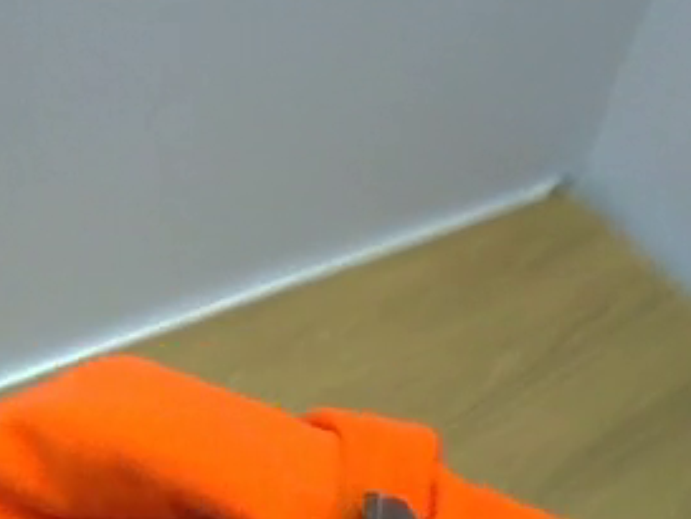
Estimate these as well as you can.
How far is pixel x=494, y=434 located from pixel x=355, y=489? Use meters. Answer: 0.538 metres
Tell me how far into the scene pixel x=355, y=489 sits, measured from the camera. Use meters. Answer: 0.136 metres
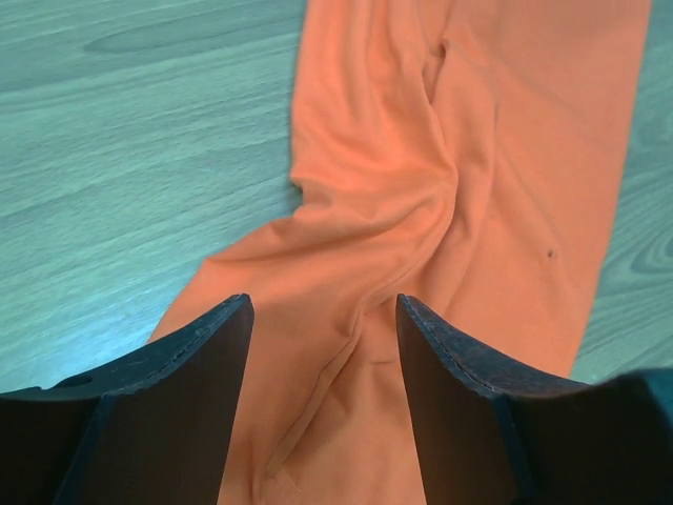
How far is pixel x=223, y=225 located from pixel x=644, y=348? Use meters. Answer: 0.239 metres
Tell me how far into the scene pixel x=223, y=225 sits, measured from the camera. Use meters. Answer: 0.195 metres
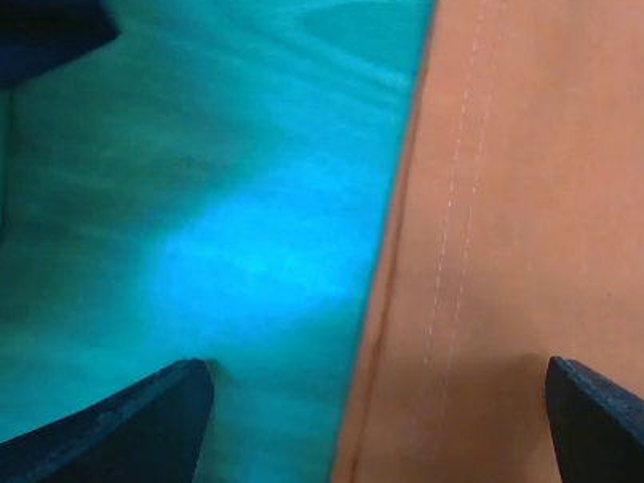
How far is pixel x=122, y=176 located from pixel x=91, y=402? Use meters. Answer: 0.056 metres
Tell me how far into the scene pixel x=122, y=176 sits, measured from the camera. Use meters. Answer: 0.164 metres
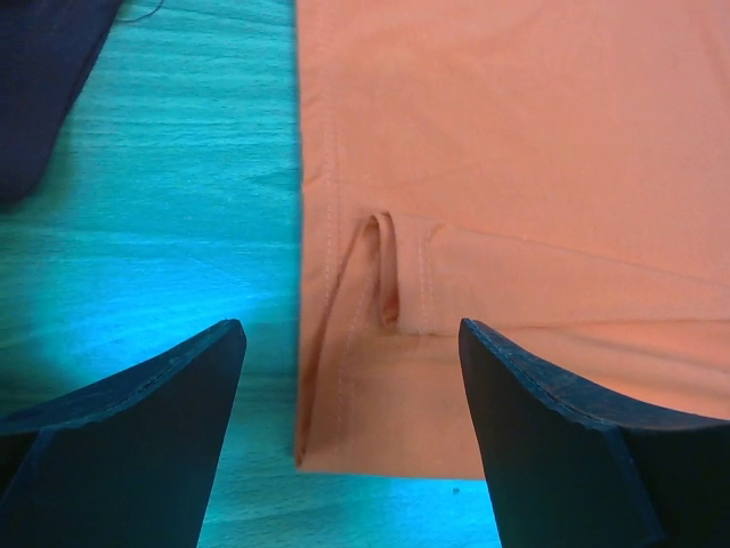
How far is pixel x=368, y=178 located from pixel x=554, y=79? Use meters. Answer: 0.117 metres
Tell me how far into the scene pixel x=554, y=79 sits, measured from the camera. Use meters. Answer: 0.232 metres
